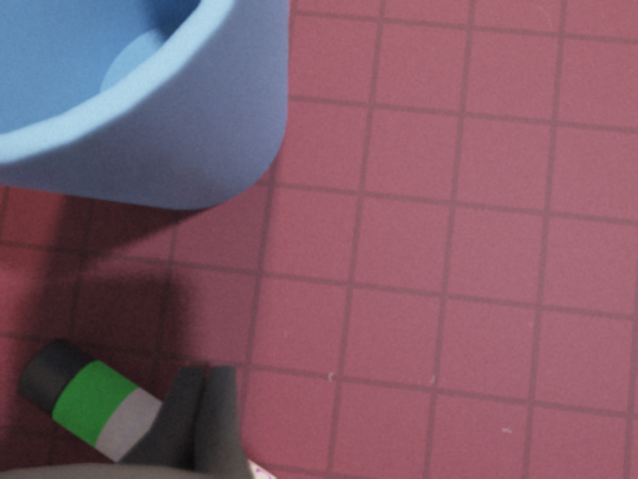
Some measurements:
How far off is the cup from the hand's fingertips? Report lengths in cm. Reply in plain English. That's about 7.7cm.
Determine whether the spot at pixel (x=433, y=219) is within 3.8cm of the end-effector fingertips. No
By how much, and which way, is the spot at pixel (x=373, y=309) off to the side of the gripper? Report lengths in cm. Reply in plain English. Something like 3.8cm to the right.
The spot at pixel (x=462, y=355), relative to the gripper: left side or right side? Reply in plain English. Right, judging by the image.
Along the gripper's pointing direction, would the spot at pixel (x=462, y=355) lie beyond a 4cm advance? No
